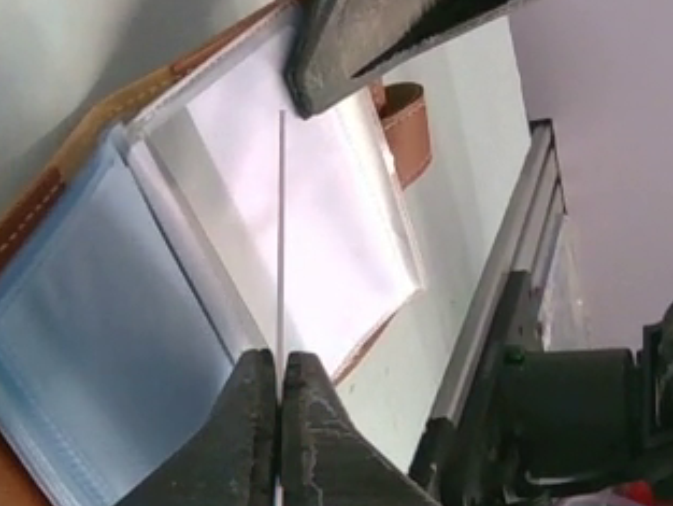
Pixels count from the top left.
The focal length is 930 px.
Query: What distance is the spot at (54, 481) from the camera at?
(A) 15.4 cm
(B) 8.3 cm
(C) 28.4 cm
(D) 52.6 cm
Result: A
